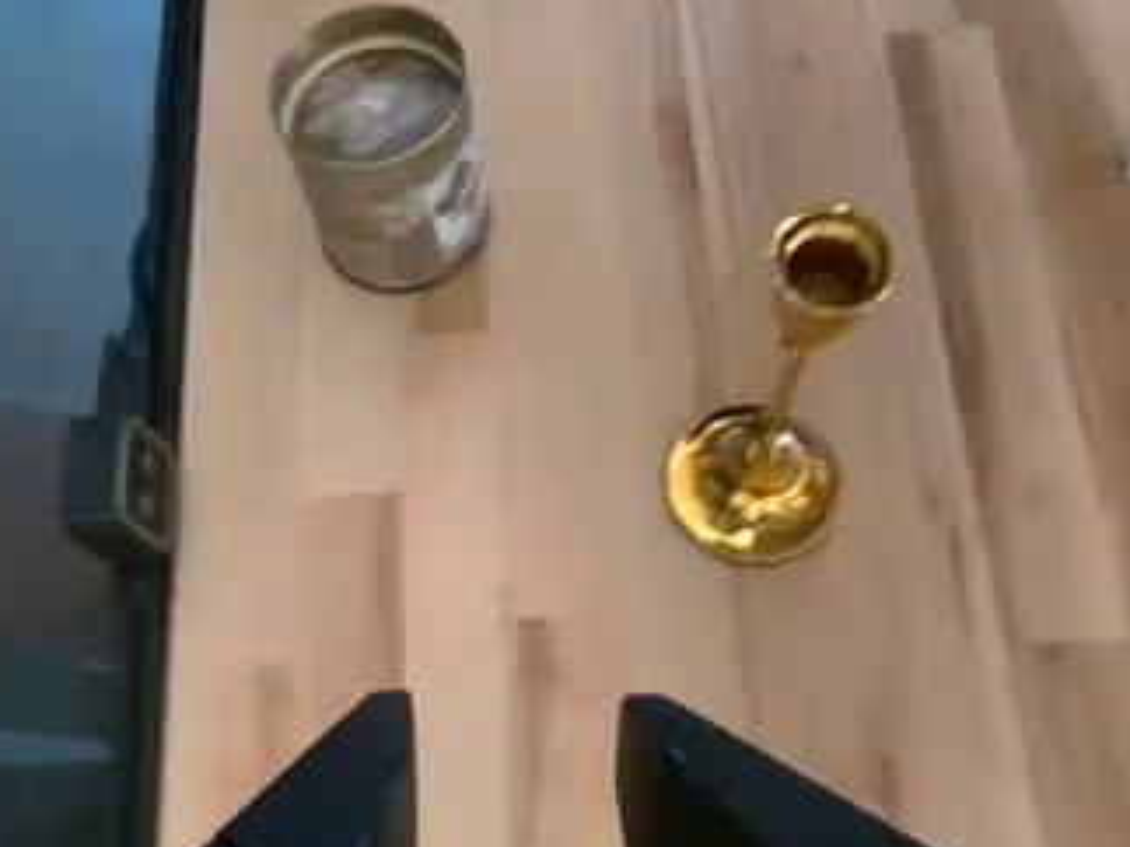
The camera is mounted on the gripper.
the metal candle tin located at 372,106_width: 0.067 m
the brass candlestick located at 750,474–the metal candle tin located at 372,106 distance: 0.204 m
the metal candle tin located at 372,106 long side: 0.110 m
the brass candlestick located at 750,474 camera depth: 0.433 m
